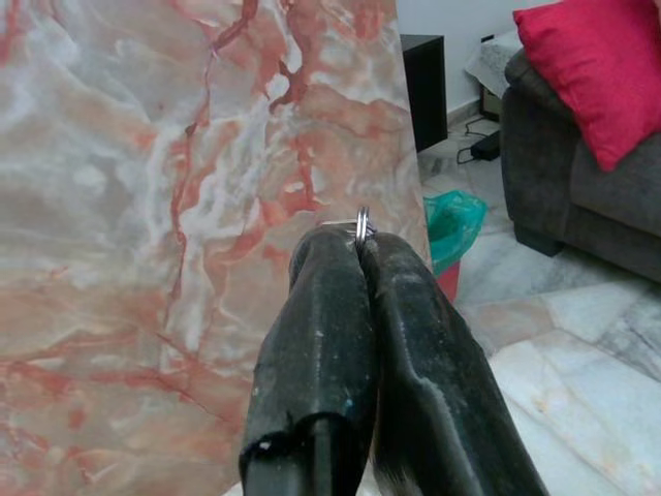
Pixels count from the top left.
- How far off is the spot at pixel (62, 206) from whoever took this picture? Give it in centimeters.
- 37 cm
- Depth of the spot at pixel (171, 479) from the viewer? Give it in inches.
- 22 in
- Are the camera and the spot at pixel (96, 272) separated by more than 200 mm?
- Yes
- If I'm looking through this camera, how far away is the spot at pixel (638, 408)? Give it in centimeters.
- 82 cm
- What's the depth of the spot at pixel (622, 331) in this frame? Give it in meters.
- 0.95 m
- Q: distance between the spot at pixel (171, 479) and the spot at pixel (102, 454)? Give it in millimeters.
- 115 mm
